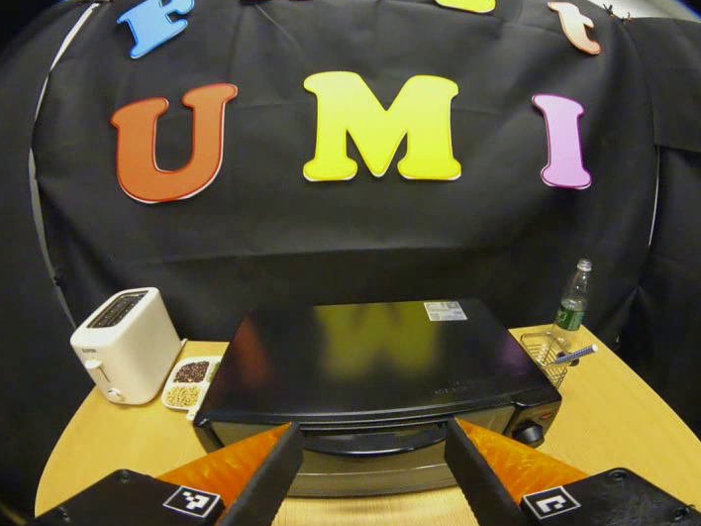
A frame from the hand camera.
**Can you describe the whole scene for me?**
A black countertop oven sits on a light wooden table, with a white toaster and a divided dish of dark and pale beans or grains on its left, and a wire basket and a bottle with a green label on its right. Behind it hangs a black cloth backdrop decorated with large colorful letters. Two gripper fingers with orange parts and black-and-white markers reach in from the bottom.

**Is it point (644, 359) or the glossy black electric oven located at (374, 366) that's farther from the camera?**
Point (644, 359) is deeper.

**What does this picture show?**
It shows a gripper's view of a tabletop with kitchen appliances in front of a black curtain with colorful letters on it.

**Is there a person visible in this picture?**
No, nobody is visible.

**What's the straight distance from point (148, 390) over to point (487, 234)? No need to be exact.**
I get 76 centimeters.

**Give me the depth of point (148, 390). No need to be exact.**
It's roughly 41 centimeters from the lens.

